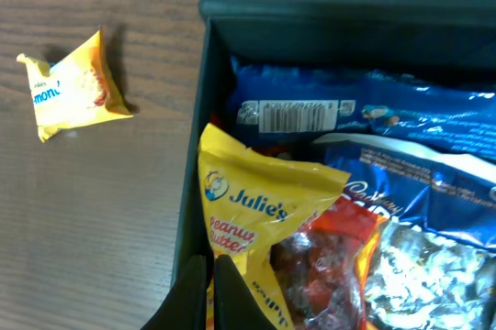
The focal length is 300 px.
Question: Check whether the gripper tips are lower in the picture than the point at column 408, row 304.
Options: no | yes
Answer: no

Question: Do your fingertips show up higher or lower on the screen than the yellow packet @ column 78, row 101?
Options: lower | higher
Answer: lower

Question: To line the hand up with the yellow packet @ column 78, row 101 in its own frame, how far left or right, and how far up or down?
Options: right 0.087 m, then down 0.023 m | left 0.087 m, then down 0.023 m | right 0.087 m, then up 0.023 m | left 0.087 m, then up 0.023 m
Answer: left 0.087 m, then up 0.023 m

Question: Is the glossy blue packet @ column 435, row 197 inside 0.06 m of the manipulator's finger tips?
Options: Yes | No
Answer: No

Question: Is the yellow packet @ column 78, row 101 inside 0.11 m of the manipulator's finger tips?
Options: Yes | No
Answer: No

